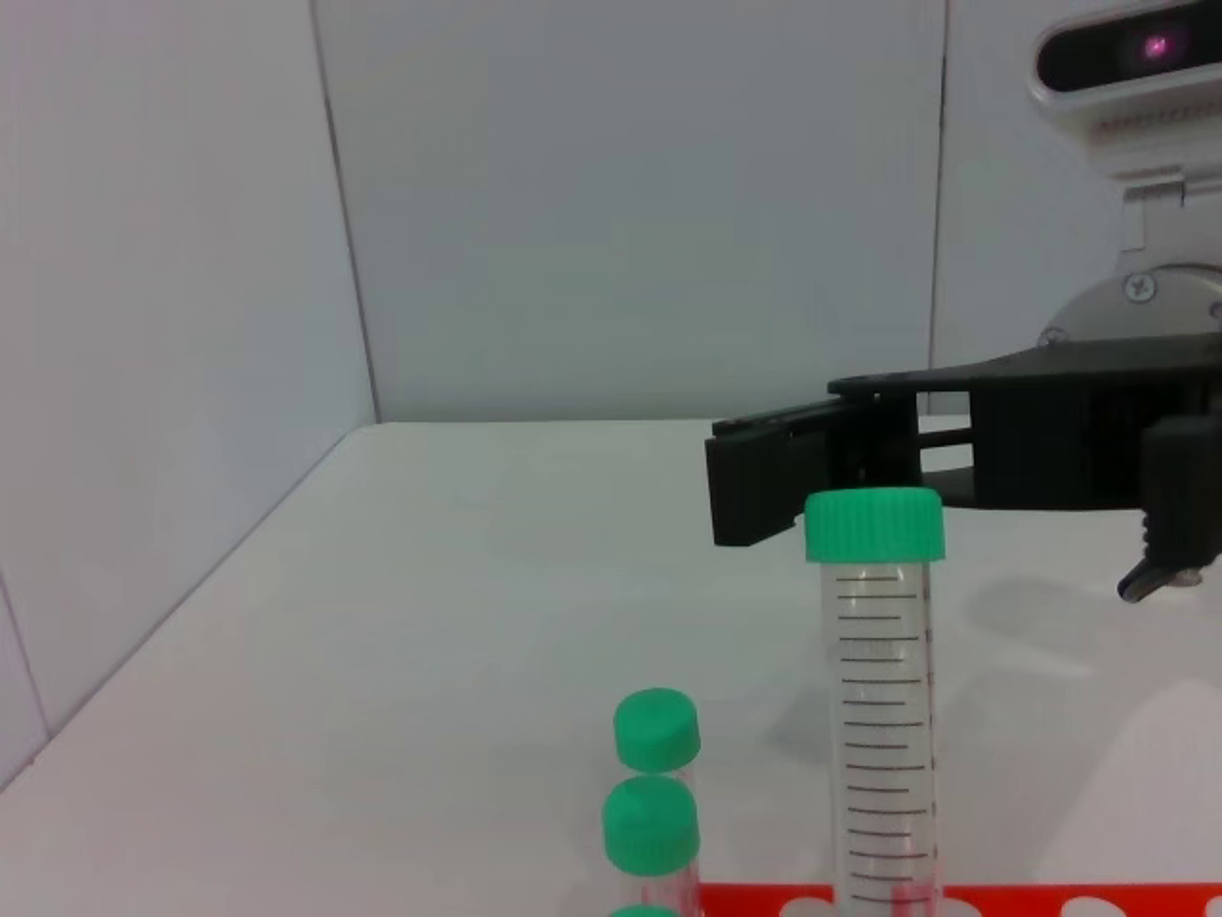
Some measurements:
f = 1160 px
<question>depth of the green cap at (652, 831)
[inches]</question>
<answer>9.9</answer>
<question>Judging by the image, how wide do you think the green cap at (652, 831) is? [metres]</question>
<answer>0.020</answer>
